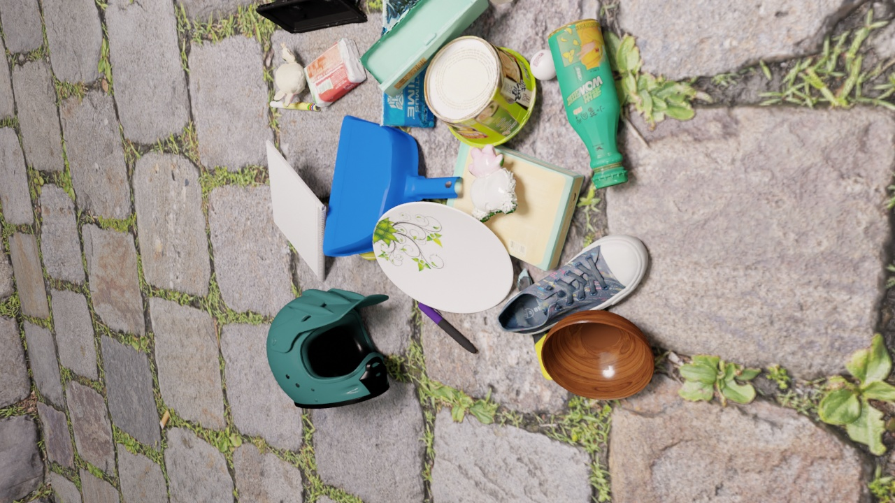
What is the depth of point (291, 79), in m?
1.152
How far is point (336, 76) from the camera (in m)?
1.101
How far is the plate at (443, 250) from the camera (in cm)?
100.1
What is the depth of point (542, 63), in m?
0.849
